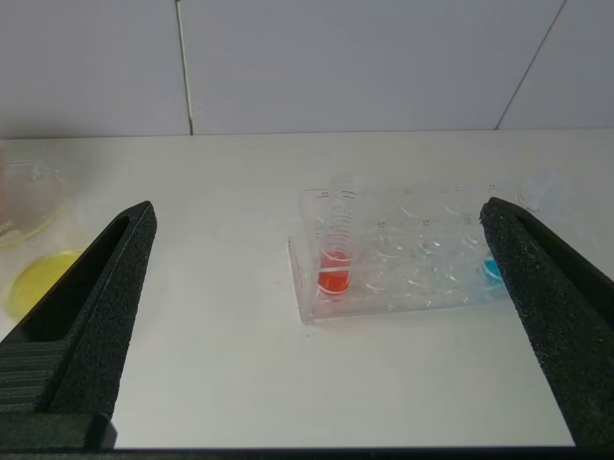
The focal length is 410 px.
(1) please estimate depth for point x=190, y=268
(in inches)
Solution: Depth: 14.8 inches.
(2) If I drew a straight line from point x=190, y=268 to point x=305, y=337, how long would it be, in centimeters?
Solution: 12.3 centimeters
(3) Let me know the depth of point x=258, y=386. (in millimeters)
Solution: The camera is 314 millimeters from point x=258, y=386.
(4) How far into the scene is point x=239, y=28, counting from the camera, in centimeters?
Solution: Roughly 40.3 centimeters from the viewpoint.
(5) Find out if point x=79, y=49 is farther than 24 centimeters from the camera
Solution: yes
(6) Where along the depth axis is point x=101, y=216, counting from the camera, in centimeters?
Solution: Depth: 39.9 centimeters.
